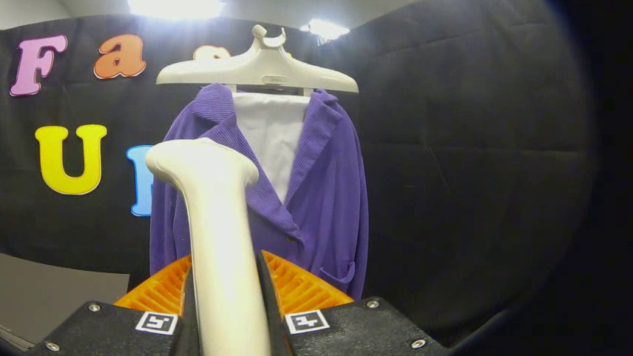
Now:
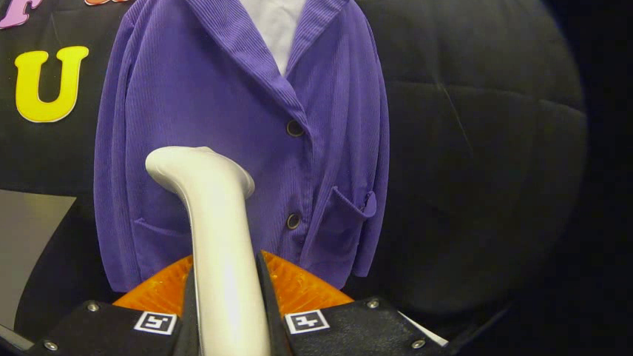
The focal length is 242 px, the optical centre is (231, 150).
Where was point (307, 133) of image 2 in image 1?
[301, 241]
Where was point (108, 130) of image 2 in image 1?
[163, 245]
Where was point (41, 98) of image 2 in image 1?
[67, 172]
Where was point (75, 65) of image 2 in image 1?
[96, 143]
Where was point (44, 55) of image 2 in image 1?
[64, 131]
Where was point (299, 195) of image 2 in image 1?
hidden
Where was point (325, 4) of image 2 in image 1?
[318, 132]
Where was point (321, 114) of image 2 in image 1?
[312, 222]
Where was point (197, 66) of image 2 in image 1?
hidden
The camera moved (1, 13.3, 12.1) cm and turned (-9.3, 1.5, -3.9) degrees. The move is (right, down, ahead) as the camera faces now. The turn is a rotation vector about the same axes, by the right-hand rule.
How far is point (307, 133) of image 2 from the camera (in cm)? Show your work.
In image 1: (301, 241)
Lens distortion: too large to triangulate
Depth by eye ≈ 24.8 cm
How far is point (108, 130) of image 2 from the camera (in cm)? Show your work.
In image 1: (163, 245)
Lens distortion: too large to triangulate
Depth by eye ≈ 24.6 cm
